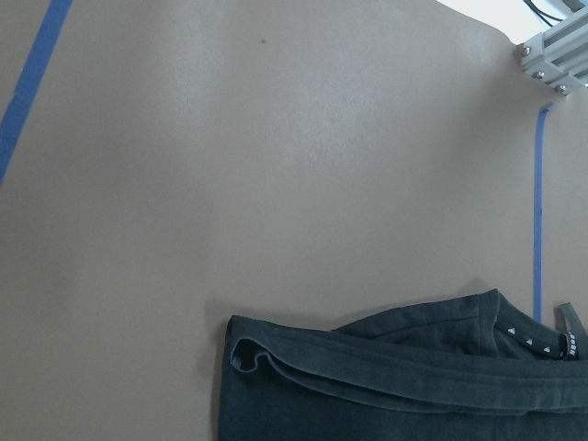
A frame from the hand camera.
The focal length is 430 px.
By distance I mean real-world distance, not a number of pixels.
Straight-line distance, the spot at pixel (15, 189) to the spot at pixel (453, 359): 11.3 in.
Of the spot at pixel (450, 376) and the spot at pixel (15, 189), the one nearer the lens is the spot at pixel (15, 189).
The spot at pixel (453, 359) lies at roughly 11.7 in from the camera.
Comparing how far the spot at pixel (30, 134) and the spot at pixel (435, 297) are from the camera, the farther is the spot at pixel (435, 297).
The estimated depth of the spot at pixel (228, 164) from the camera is 10.6 in.
